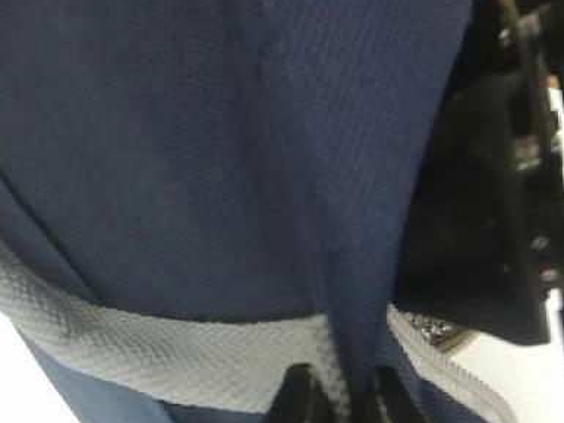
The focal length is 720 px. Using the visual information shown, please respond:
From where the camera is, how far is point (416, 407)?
0.101m

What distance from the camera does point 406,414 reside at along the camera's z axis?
0.097 metres

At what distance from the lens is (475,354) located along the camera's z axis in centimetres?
34.4

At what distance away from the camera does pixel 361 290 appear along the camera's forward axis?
0.346 ft

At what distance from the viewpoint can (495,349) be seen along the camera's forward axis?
34.7cm

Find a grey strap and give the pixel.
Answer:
[142,356]

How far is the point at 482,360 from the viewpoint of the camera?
34.6cm

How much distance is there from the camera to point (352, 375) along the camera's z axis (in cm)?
10.7
